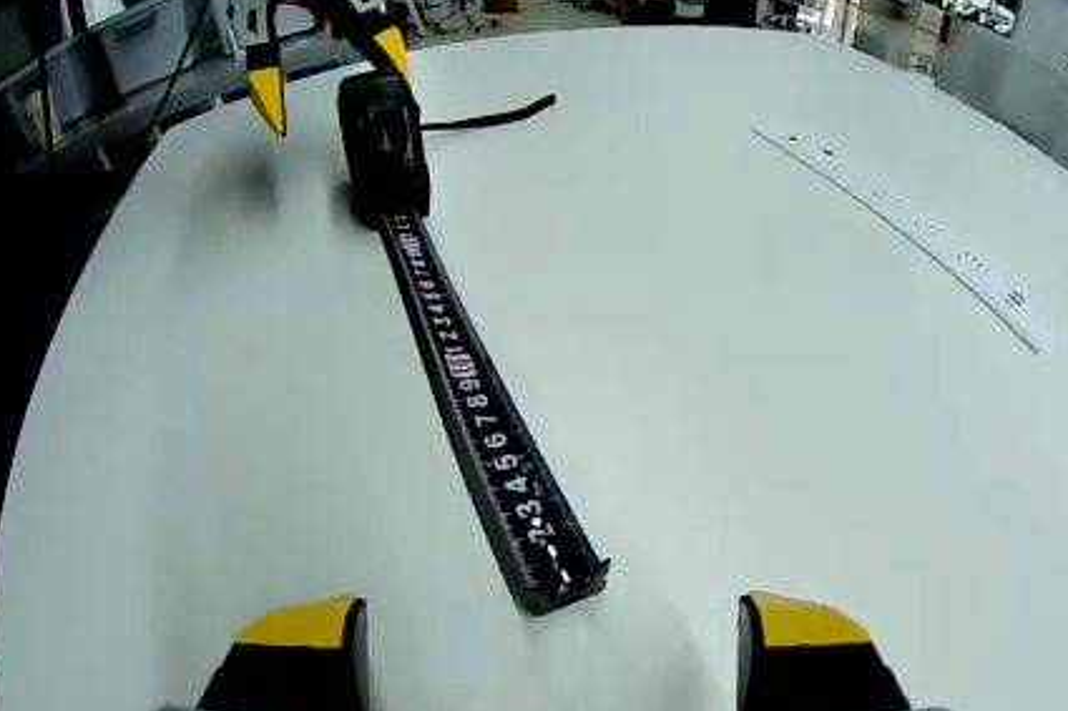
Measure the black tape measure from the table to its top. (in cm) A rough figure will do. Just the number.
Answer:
8
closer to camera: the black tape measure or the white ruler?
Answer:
black tape measure
